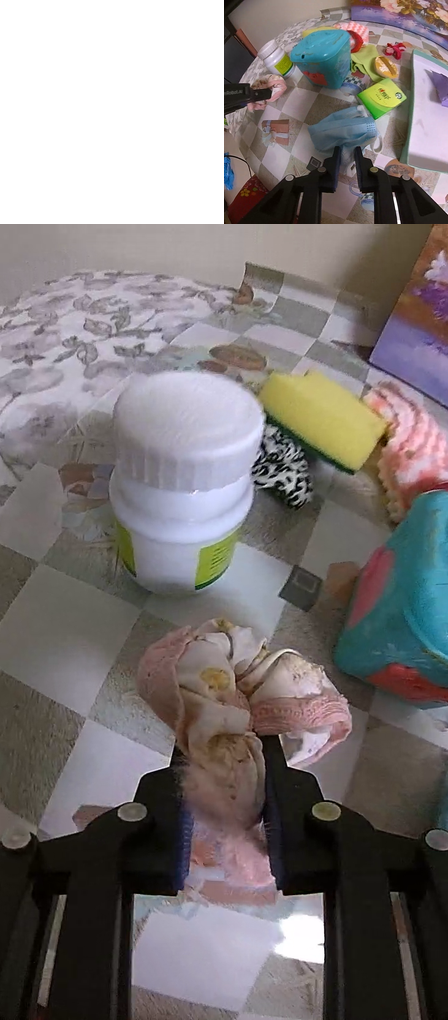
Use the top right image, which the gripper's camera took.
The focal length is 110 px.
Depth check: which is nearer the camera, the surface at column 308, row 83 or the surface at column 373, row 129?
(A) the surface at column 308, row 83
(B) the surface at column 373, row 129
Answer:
B
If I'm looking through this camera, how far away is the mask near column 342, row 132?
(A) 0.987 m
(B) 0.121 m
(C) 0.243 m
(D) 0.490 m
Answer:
B
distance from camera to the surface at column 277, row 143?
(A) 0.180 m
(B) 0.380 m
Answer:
A
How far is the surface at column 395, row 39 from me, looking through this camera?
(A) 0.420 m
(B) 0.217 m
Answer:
B
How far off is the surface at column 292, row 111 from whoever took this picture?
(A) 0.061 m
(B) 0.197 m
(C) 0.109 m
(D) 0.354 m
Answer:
B
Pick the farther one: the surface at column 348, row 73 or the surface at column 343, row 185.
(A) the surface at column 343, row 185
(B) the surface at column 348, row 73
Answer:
B
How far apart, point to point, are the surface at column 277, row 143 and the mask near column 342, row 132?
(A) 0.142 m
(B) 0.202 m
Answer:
A
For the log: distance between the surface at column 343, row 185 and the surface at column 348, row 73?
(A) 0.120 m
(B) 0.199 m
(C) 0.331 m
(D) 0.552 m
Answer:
B
